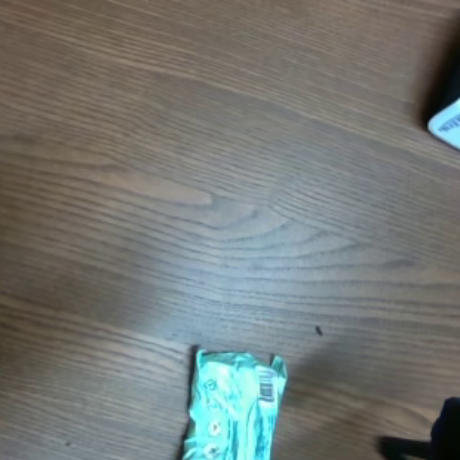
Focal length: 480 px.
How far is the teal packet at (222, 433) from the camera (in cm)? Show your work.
Actual size ≈ 6.5 cm
Edges: (188, 429), (272, 440)
Size in pixels = √((272 − 188)² + (440 − 429)²) = 85 px
Depth = focal length × actual size / size in pixels = 480 × 6.5 / 85 = 36.7 cm
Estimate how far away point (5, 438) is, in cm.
36.6
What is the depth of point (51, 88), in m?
0.380
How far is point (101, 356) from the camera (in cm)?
37.9
